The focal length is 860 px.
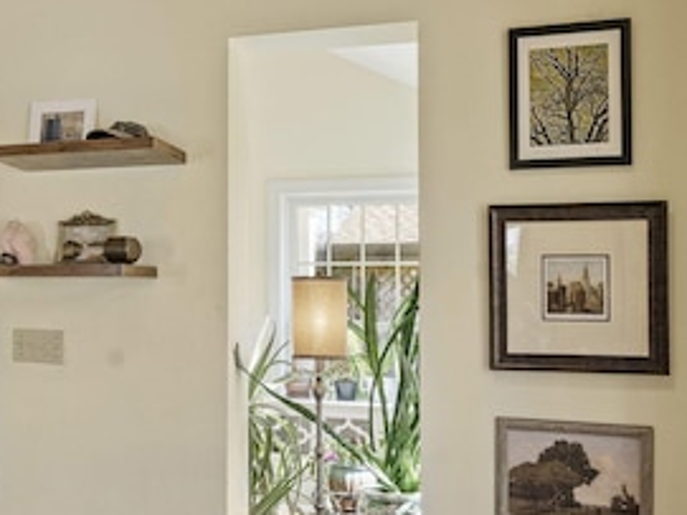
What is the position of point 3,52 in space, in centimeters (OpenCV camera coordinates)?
(-120, -72, 301)

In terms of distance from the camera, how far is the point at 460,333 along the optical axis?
100 inches

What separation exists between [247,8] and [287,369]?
1.51 metres

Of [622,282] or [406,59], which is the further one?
[406,59]

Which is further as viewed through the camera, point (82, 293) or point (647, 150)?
point (82, 293)

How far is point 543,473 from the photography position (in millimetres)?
2452

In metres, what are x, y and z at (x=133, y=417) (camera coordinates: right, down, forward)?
(-0.70, 0.54, 2.80)

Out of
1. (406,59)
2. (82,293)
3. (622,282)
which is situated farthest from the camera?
(406,59)

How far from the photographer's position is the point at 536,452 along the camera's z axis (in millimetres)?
2461

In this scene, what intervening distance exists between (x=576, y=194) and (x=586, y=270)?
216mm

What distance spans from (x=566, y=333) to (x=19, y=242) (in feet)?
5.89

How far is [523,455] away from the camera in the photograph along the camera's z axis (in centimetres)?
247

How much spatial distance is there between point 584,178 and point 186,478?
60.2 inches

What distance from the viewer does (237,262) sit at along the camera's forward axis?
2.79m

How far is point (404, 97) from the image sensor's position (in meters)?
4.17

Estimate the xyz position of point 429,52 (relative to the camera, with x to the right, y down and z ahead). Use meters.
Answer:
(0.25, -0.60, 2.62)

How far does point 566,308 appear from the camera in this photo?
8.04 feet

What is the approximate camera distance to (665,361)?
7.80ft

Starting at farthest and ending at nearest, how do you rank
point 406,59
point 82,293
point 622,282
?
point 406,59 → point 82,293 → point 622,282

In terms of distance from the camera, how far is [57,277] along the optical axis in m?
2.80

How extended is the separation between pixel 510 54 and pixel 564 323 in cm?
78

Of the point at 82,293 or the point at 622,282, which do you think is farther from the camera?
the point at 82,293

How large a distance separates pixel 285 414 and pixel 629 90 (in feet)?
5.27
